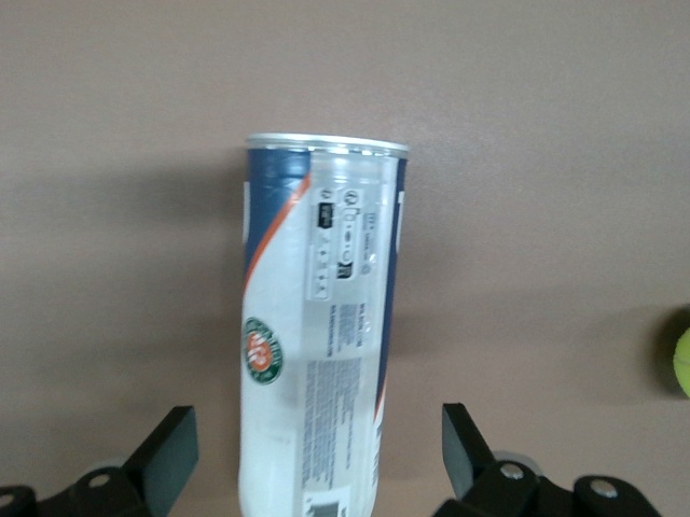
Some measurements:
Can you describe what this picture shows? A white, blue and orange cylindrical container with a clear top rim sits between two black gripper fingers against a plain beige surface, with part of a yellow-green round object at the right edge.
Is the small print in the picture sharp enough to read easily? No, it's too blurry.
Which has the lower depth value, the point at (371,486) or the can near (319,322)? the can near (319,322)
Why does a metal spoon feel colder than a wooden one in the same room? Metal conducts heat away from your hand faster than wood does.
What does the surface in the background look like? It is a plain, smooth beige or greyish-tan surface.
